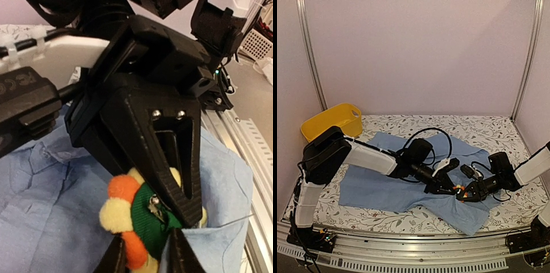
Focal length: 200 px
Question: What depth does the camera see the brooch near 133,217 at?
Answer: 8.2 centimetres.

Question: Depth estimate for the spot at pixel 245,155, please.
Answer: 26.0 centimetres.

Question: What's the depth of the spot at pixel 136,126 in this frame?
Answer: 8.9 centimetres.

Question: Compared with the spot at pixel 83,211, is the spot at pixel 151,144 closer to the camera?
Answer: Yes.

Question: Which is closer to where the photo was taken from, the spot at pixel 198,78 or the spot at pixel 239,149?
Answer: The spot at pixel 198,78.

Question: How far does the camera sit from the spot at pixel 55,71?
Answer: 9.3 centimetres.

